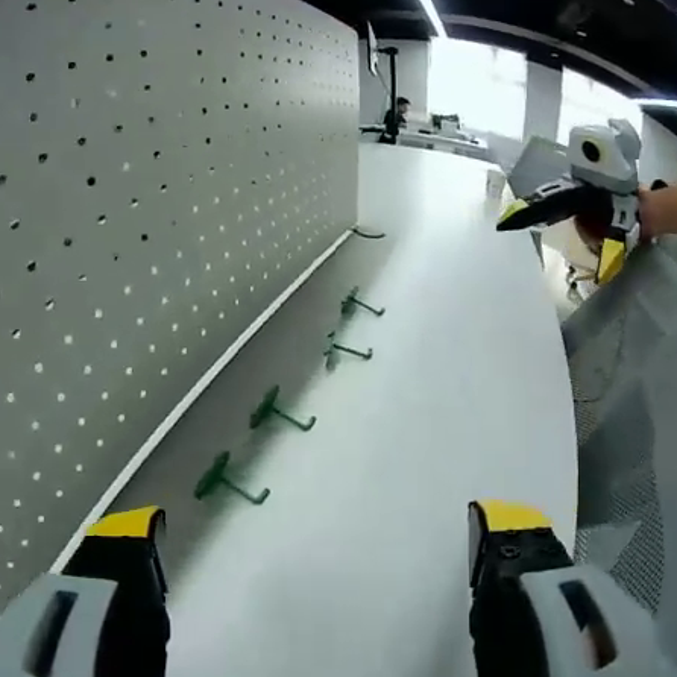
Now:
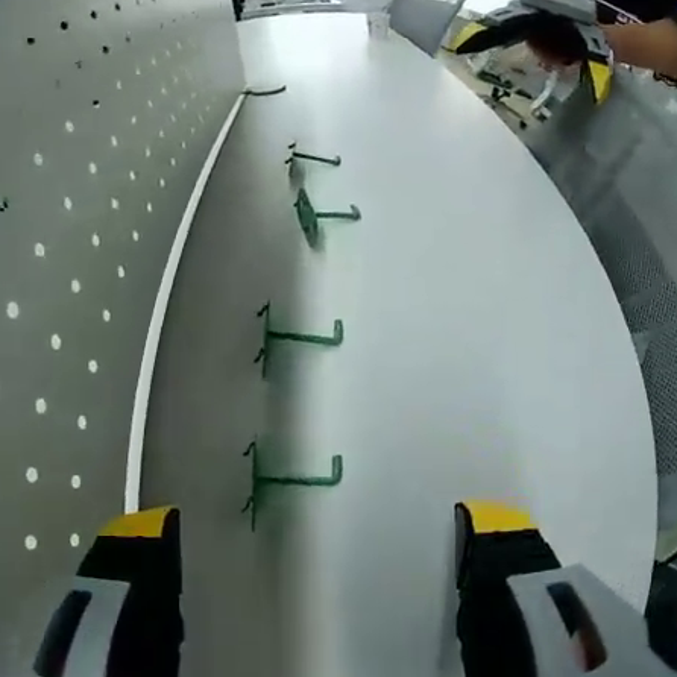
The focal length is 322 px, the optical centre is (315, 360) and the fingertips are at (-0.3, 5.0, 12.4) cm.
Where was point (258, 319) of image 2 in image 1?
[269, 392]
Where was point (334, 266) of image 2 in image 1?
[336, 385]
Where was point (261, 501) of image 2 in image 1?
[212, 489]
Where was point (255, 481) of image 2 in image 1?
[216, 478]
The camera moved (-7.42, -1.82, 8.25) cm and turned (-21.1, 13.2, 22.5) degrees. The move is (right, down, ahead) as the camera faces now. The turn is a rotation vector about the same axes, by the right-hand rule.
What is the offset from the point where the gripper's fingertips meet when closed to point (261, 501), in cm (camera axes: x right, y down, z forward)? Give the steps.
In image 1: (212, 489)
Lens distortion: large, but it mostly cancels out here
Corrected for the turn = (212, 489) rotated by (21.1, -13.2, -22.5) degrees = (175, 415)
Shift in x = 175 − 261 = -86 px
Pixels from centre = 175 − 315 = -140 px
Depth = (focal length × move right − pixels from centre × move ahead) / shift = (322 × (-7.42) − (-140) × 8.25) / (-86) = (-2389.24 − (-1155)) / (-86) = -1234.24 / (-86) = 14.4 cm
Right of the camera ≈ -2.6 cm
Down from the camera ≈ 6.8 cm
From the fingertips = (right, down, depth) − fingertips = (-2.6, 6.8, 14.4) − (-0.3, 5.0, 12.4) = (-2.3, 1.8, 2.0) cm
Between the fingers? no
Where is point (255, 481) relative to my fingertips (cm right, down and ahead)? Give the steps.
In image 1: (216, 478)
Lens distortion: small
Corrected for the turn = (216, 478) rotated by (21.1, -13.2, -22.5) degrees = (173, 404)
Shift in x = 173 − 255 = -82 px
Pixels from centre = 173 − 315 = -142 px
Depth = (focal length × move right − pixels from centre × move ahead) / shift = (322 × (-7.42) − (-142) × 8.25) / (-82) = (-2389.24 − (-1171.5)) / (-82) = -1217.74 / (-82) = 14.9 cm
Right of the camera ≈ -2.9 cm
Down from the camera ≈ 5.9 cm
From the fingertips = (right, down, depth) − fingertips = (-2.9, 5.9, 14.9) − (-0.3, 5.0, 12.4) = (-2.6, 0.9, 2.5) cm
Between the fingers? no
